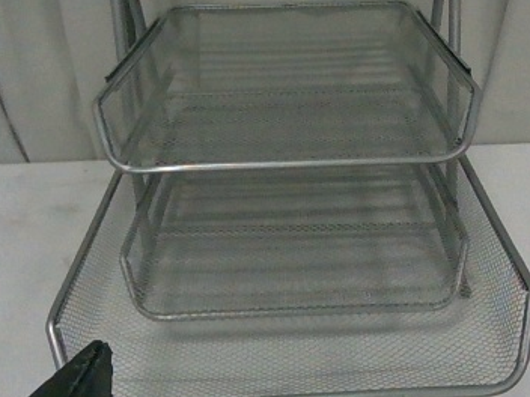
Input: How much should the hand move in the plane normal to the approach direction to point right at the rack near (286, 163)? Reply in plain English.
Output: The alignment correction needed for the rack near (286, 163) in gripper coordinates is 0.008 metres left and 0.103 metres down.
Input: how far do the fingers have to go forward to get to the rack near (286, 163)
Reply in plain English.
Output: Measured along the approach axis, the fingertips are short of the rack near (286, 163) by 0.284 metres.
